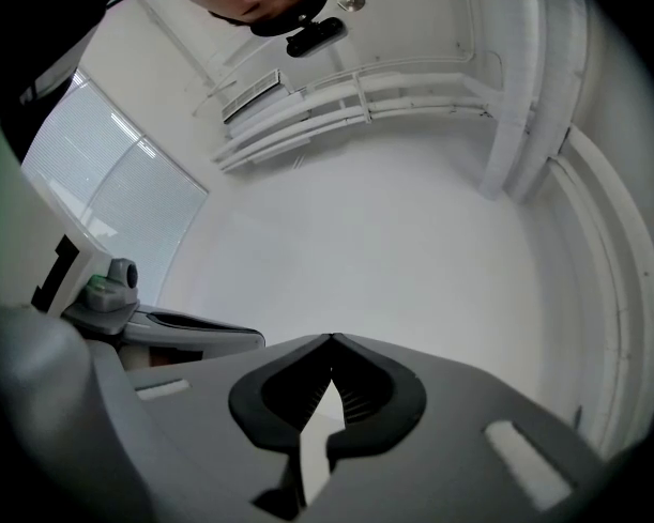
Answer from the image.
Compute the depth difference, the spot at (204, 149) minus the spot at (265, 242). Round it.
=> 29 centimetres.
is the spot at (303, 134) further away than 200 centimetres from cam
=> No.
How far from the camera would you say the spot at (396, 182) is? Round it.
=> 101 centimetres.
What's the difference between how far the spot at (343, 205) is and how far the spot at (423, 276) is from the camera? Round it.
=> 39 centimetres.
